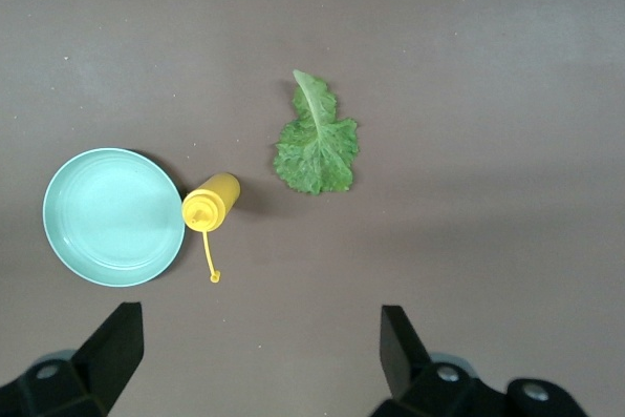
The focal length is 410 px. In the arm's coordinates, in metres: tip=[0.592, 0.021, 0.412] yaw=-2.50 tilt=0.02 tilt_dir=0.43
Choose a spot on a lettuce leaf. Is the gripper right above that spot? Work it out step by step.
Lettuce leaf: at (318, 148)
Spot straight below the gripper: (287, 176)
Error right in the picture: about 0.042 m
Error up in the picture: about 0.040 m
Picture right, in the arm's axes = (cos(yaw), sin(yaw)) = (cos(-2.50), sin(-2.50)) = (-0.801, -0.598)
Picture up, in the arm's axes = (-sin(yaw), cos(yaw)) = (0.598, -0.801)
Move = error right * picture right + error up * picture up = 0.042 * (-0.801, -0.598) + 0.040 * (0.598, -0.801) = (-0.010, -0.057) m
New position = tip + move = (0.592, 0.021) + (-0.010, -0.057) = (0.582, -0.036) m
Distance to move = sqrt((-0.010)^2 + (-0.057)^2) = 0.058 m
Lined up (within 0.02 m)? 0.058 >= 0.02, so no
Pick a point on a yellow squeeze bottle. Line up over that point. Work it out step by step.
Yellow squeeze bottle: at (207, 206)
Spot straight below the gripper: (287, 176)
Error right in the picture: about -0.081 m
Error up in the picture: about -0.010 m
Picture right, in the arm's axes = (cos(yaw), sin(yaw)) = (cos(-2.50), sin(-2.50)) = (-0.801, -0.598)
Picture up, in the arm's axes = (-sin(yaw), cos(yaw)) = (0.598, -0.801)
Move = error right * picture right + error up * picture up = -0.081 * (-0.801, -0.598) + (-0.010) * (0.598, -0.801) = (0.059, 0.056) m
New position = tip + move = (0.592, 0.021) + (0.059, 0.056) = (0.651, 0.077) m
Distance to move = sqrt(0.059^2 + 0.056^2) = 0.081 m
Lined up before moving (within 0.02 m)? 0.081 >= 0.02, so no
